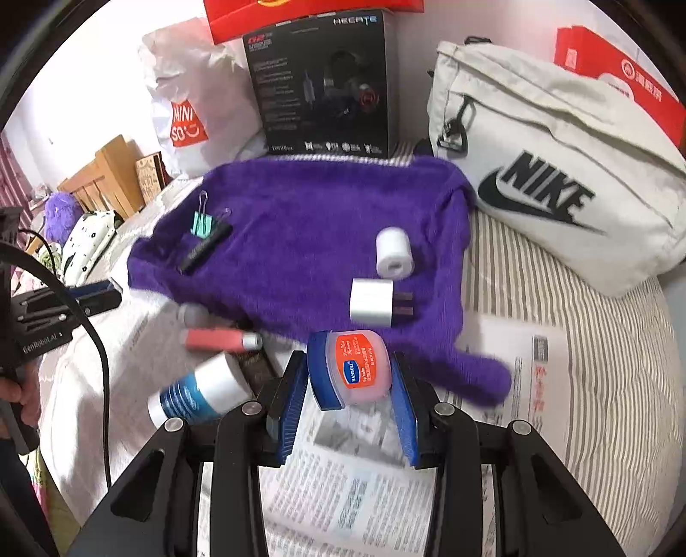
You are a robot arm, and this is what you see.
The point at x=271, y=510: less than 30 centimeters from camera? yes
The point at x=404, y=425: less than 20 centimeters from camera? yes
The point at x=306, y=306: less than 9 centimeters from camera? no
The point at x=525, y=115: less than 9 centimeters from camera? no
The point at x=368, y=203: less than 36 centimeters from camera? yes
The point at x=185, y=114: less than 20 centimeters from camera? no
